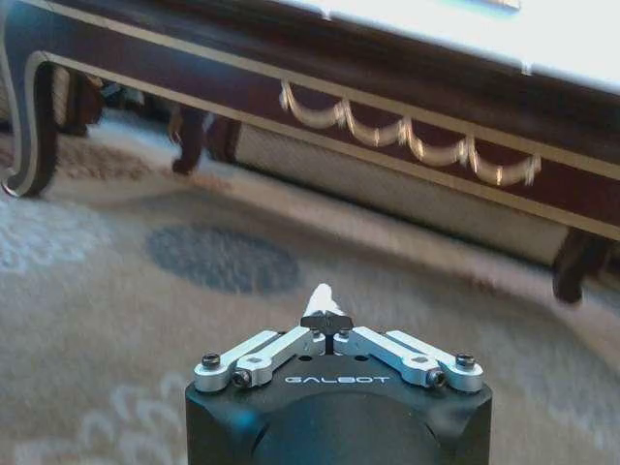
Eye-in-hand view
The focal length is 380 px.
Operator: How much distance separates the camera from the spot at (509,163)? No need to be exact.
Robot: 0.6m
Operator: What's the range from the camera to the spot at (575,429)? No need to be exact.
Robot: 0.6m
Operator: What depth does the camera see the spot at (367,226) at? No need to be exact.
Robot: 1.6m
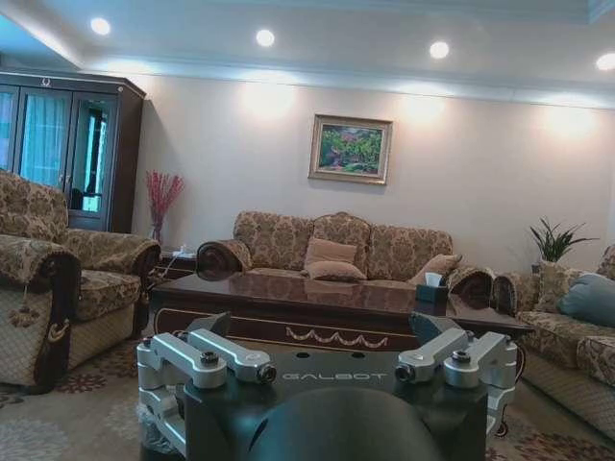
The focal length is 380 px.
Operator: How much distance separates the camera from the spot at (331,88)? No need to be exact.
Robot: 3.8m
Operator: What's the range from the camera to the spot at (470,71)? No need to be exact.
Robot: 3.6m
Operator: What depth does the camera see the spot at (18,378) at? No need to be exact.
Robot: 1.6m
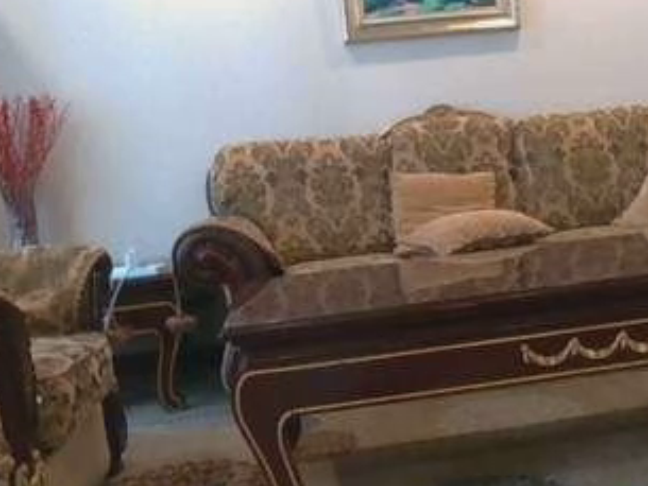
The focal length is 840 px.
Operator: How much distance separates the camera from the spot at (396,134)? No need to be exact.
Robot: 3.7m
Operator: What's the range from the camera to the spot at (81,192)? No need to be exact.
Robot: 3.8m
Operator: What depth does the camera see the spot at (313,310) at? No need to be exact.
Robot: 1.8m
